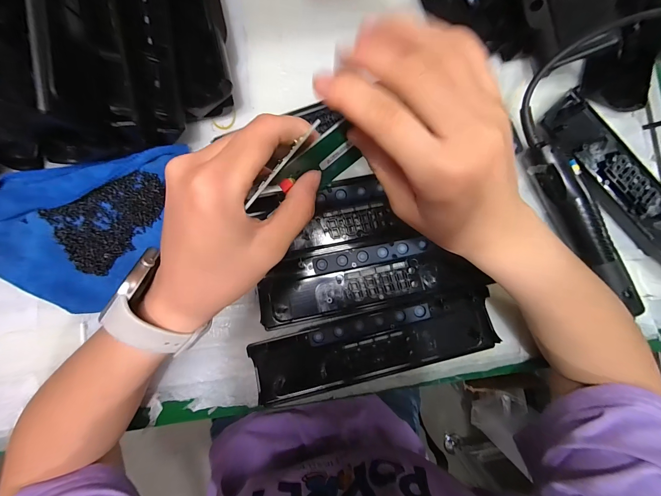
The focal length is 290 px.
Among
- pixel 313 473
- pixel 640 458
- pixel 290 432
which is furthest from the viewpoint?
pixel 290 432

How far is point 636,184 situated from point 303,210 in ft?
1.280

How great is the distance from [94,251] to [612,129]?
0.566 metres

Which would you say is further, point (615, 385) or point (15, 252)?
point (15, 252)

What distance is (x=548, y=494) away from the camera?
8.73 inches

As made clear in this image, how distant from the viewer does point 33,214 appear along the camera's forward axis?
11.60 inches

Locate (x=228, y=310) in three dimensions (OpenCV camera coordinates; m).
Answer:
(-0.105, 0.065, 0.303)

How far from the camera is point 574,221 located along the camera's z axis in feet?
0.995

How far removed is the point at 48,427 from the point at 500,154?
1.113ft

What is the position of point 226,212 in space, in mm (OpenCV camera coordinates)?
(-47, -16, 134)

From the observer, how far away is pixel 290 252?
308 mm

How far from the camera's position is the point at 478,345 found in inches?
12.16

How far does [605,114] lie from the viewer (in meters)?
0.331

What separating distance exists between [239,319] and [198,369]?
65 mm

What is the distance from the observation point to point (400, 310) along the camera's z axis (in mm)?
310

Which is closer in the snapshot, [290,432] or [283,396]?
[283,396]

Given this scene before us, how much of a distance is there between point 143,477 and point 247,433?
1054 millimetres

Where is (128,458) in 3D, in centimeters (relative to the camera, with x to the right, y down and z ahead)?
(-71.3, 74.3, 104.0)

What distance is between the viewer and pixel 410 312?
0.310 metres

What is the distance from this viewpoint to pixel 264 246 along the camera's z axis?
0.528 ft

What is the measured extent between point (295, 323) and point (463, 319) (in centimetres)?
17.5

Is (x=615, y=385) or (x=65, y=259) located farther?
(x=65, y=259)

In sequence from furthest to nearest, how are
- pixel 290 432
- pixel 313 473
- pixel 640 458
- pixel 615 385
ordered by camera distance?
pixel 290 432
pixel 313 473
pixel 615 385
pixel 640 458
